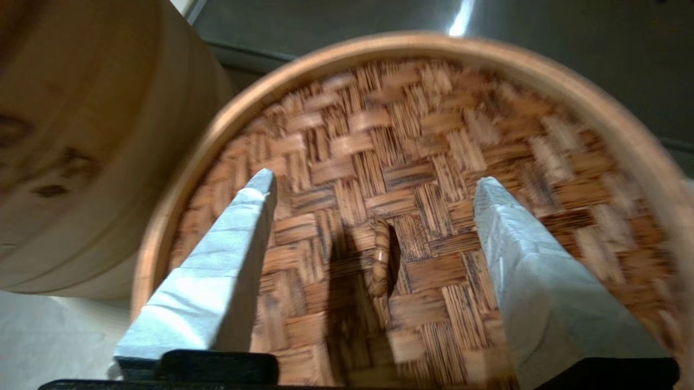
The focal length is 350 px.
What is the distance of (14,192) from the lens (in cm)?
17.9

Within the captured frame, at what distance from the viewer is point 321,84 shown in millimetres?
215

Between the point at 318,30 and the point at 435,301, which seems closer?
the point at 435,301

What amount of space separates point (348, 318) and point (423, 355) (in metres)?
0.036

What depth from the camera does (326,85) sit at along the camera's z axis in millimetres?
213

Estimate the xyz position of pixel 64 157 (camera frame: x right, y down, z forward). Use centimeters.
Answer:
(-15.3, -2.4, 18.8)

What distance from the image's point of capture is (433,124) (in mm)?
188

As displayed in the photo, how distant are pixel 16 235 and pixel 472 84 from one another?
0.270 metres

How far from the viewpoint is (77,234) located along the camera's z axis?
0.222 m

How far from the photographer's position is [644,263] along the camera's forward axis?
0.487 feet

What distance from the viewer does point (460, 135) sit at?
184 mm

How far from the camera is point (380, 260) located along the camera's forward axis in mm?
161

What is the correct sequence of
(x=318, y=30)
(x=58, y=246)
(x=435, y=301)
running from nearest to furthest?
(x=435, y=301) → (x=58, y=246) → (x=318, y=30)

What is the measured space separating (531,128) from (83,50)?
0.233 metres

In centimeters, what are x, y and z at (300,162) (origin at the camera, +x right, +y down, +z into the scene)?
(-2.7, -2.2, 19.7)

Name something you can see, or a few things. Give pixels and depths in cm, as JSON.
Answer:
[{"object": "small loop handle", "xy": [379, 254], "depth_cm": 16.2}]
